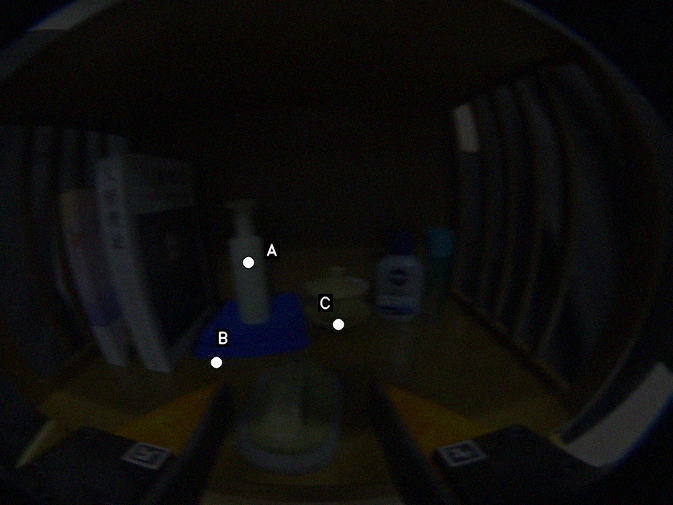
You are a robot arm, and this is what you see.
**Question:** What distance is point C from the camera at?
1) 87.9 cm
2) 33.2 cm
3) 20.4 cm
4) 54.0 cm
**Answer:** 2

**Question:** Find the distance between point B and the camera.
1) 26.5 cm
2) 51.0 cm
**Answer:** 1

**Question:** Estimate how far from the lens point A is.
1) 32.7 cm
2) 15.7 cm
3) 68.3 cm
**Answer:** 1

